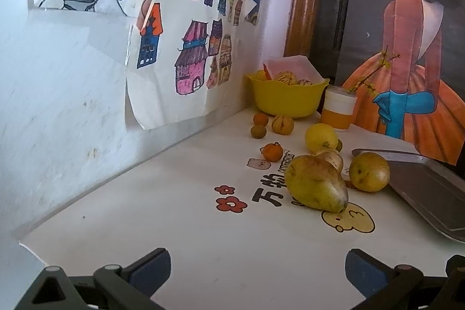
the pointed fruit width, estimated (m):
0.07
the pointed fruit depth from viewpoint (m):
0.26
